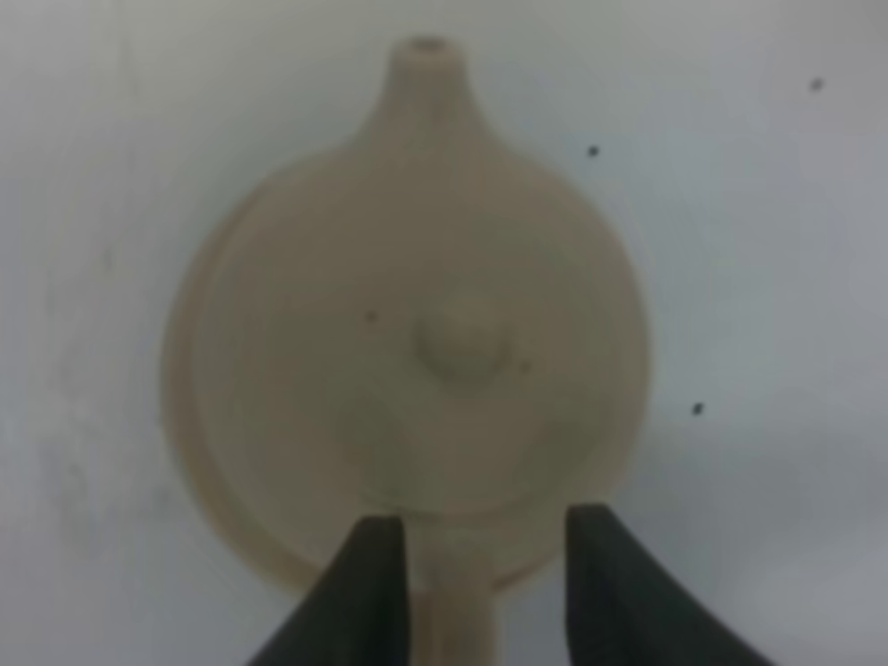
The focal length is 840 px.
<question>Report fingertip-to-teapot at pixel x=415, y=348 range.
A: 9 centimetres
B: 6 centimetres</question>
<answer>A</answer>
